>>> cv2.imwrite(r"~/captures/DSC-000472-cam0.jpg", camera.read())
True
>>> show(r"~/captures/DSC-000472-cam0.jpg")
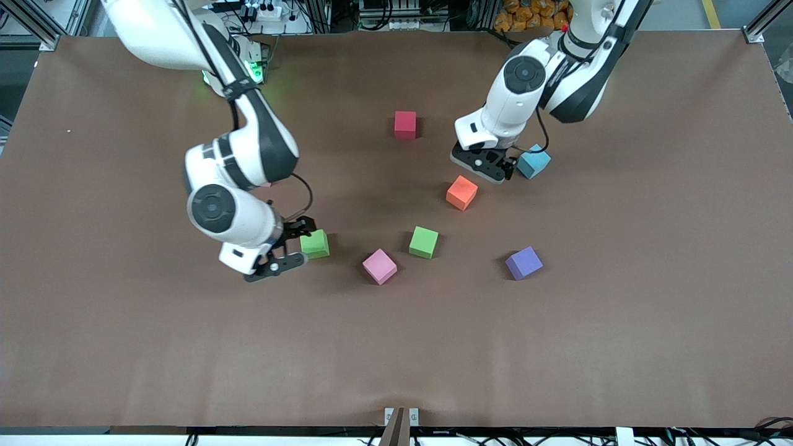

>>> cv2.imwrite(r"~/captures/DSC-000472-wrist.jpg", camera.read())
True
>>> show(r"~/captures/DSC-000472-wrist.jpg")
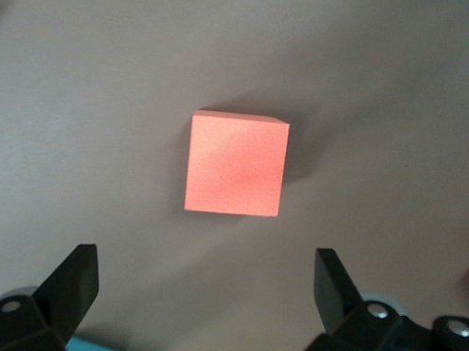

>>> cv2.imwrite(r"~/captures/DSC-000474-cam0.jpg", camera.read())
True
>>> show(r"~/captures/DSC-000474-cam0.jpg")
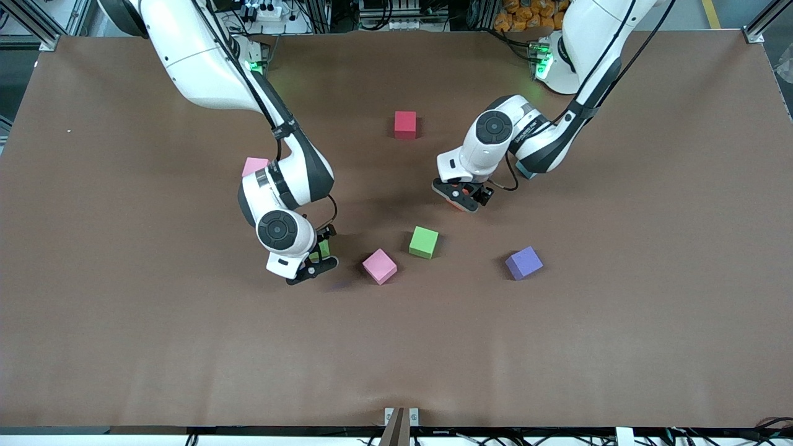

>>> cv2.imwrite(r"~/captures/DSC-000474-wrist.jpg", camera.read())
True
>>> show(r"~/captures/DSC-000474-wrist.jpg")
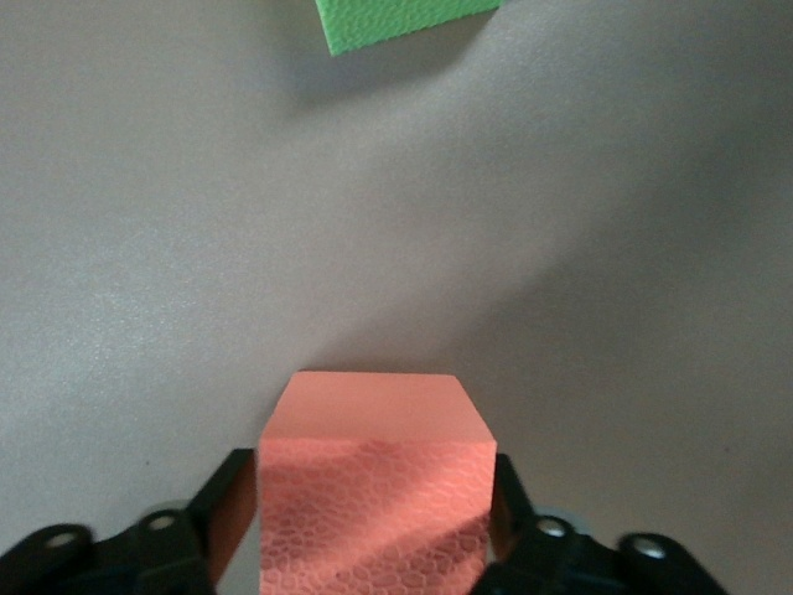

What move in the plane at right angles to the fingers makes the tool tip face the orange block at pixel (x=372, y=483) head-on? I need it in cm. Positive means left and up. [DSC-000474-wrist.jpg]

[-0.4, +2.2]

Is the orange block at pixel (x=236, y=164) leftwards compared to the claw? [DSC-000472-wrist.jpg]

No

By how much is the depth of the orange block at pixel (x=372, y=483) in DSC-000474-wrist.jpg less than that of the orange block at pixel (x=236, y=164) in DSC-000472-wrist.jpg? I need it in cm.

10.9

